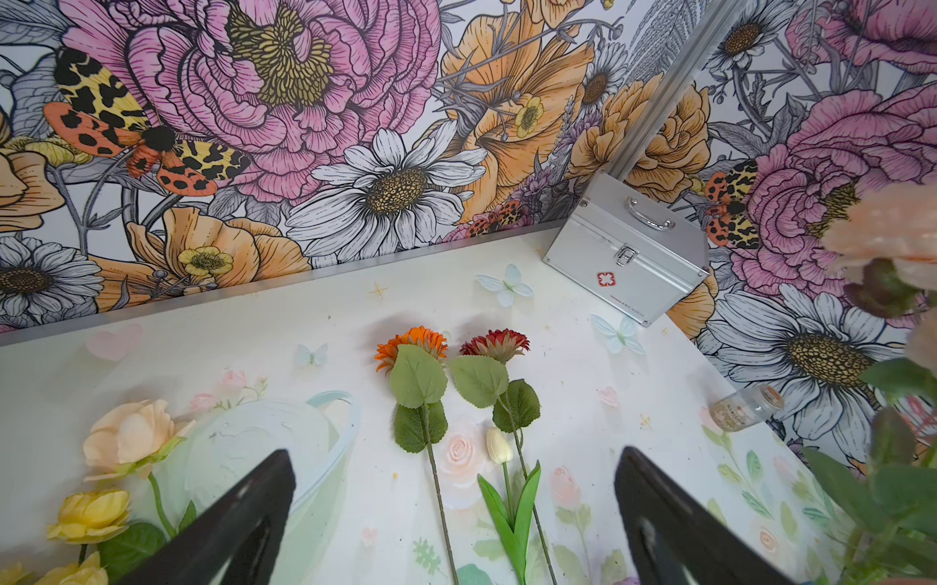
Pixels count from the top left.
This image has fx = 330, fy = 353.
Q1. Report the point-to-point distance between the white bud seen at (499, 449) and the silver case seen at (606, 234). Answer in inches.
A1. 16.6 in

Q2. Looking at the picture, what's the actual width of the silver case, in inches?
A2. 10.0 in

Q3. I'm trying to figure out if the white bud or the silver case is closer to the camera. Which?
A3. the white bud

